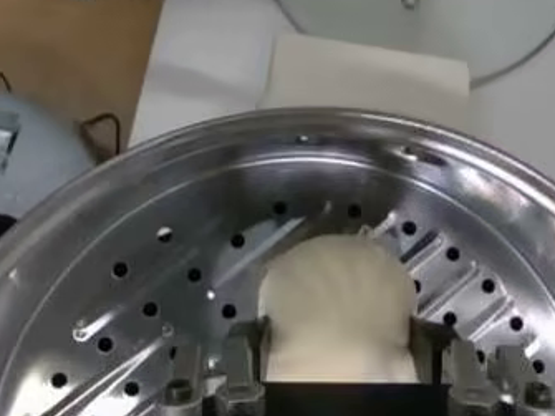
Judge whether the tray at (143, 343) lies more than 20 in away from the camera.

nope

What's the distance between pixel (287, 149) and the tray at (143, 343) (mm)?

108 mm

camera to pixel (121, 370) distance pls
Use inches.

9.7 in

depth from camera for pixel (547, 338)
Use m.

0.246 m

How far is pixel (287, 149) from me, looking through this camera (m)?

0.233 m

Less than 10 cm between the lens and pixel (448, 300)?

nope

